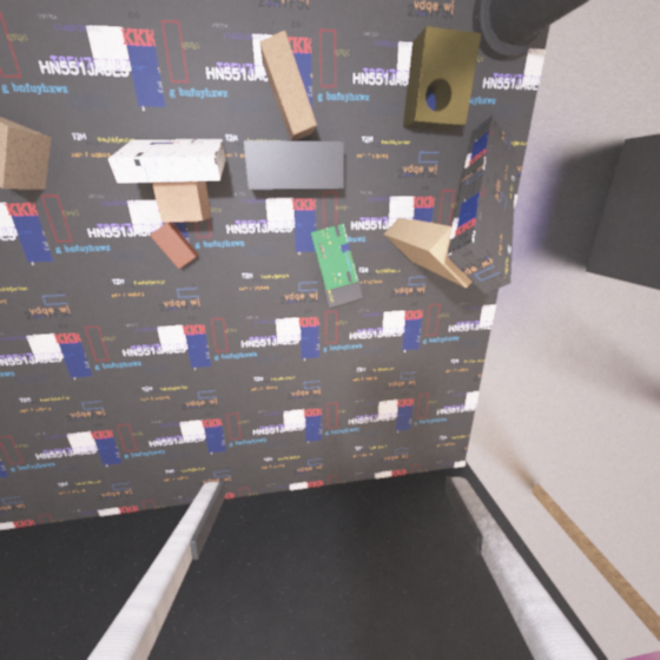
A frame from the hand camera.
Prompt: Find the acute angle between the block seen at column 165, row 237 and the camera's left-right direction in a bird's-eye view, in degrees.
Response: 58

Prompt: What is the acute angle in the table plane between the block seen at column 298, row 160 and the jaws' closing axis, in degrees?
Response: 1

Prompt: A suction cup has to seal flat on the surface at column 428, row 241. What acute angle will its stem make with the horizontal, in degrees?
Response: 0

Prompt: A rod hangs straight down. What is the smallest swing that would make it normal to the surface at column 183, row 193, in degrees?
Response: 0

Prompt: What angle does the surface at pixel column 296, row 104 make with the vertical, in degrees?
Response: 90

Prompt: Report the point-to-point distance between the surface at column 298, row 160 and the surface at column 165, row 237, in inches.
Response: 8

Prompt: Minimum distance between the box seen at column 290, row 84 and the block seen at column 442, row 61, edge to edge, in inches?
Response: 5

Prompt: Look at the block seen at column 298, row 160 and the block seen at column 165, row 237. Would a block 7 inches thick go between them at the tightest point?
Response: Nope

